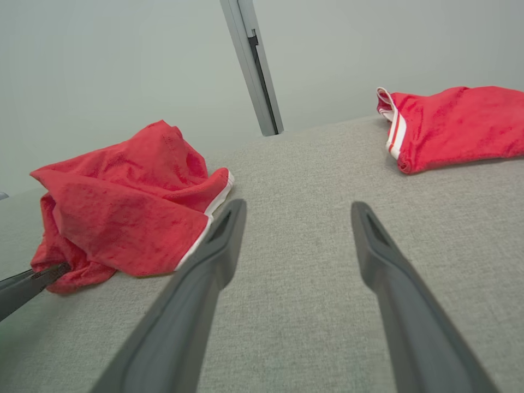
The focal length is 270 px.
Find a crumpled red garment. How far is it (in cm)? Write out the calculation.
Location: (128, 218)
Edges: (103, 148), (153, 274)
Size in the image = √((153 − 103)² + (274 − 148)²) = 136 px
Real size ≈ 11.9 cm
Distance from the camera = focal length × real size ÷ size in the image = 270 × 11.9 ÷ 136 = 23.6 cm
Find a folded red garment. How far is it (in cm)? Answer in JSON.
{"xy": [472, 125], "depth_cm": 30.0}
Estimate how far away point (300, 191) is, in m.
0.292
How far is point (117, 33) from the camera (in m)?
0.597
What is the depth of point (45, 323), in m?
0.222
